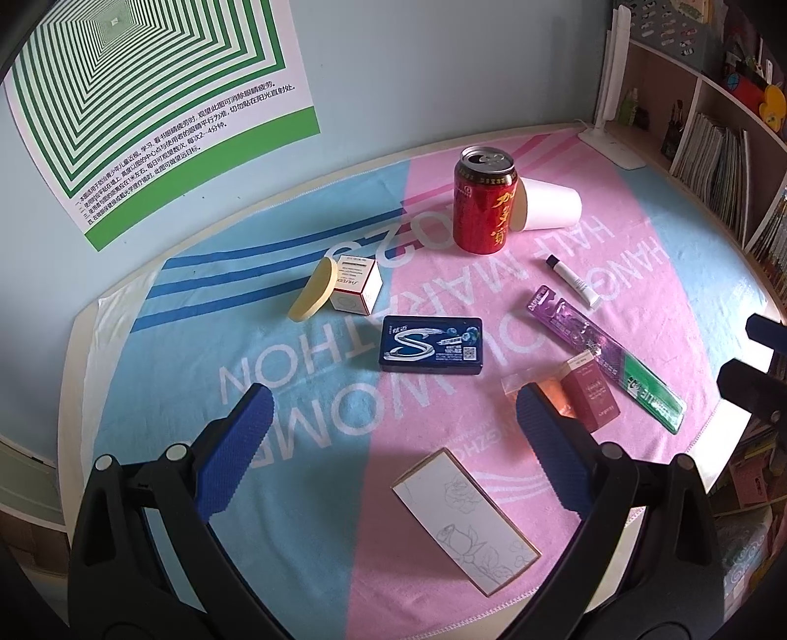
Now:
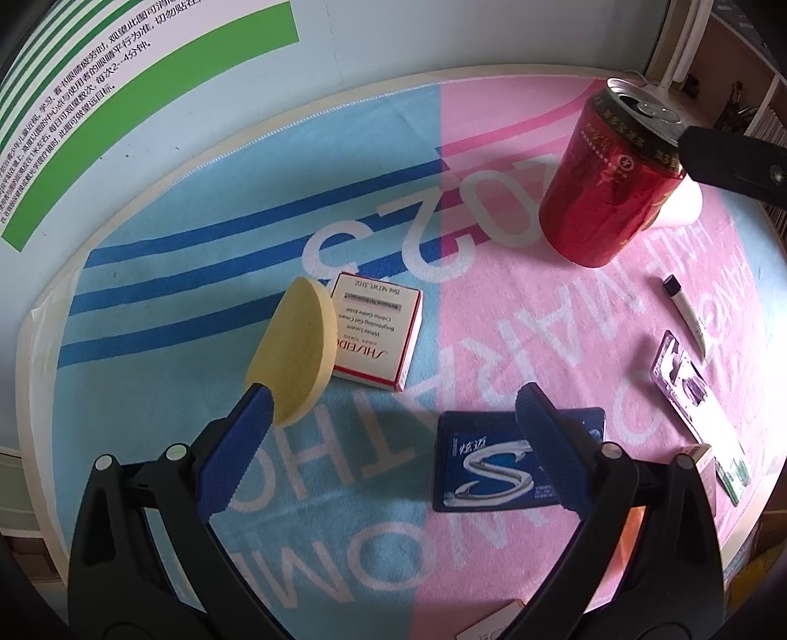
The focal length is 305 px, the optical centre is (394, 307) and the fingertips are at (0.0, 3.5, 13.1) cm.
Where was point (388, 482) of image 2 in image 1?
[359, 359]
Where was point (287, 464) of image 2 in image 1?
[305, 355]
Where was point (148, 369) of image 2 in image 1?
[221, 319]
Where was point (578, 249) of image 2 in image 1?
[470, 244]
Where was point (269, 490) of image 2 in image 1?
[292, 371]
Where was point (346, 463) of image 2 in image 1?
[337, 351]
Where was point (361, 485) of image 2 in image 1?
[344, 362]
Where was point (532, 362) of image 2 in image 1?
[442, 302]
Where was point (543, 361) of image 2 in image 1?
[448, 302]
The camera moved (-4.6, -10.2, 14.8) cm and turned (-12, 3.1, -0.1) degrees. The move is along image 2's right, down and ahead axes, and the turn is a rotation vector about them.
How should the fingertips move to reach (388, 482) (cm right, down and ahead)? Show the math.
Same point in image 1: (359, 359)
Lens distortion: too large to triangulate
Depth by eye ≈ 14.0 cm
Right of the camera ≈ -0.3 cm
Down from the camera ≈ 9.1 cm
From the fingertips = (right, down, depth) - fingertips = (-0.3, 9.1, 14.0) - (0.0, 3.5, 13.1) = (-0.3, 5.6, 0.9) cm
Between the fingers? no
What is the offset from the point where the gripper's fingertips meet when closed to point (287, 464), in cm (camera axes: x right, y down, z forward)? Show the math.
Same point in image 1: (305, 355)
Lens distortion: too large to triangulate
Depth by eye ≈ 14.5 cm
Right of the camera ≈ -6.0 cm
Down from the camera ≈ 8.7 cm
From the fingertips = (right, down, depth) - fingertips = (-6.0, 8.7, 14.5) - (0.0, 3.5, 13.1) = (-6.0, 5.2, 1.4) cm
Between the fingers? no
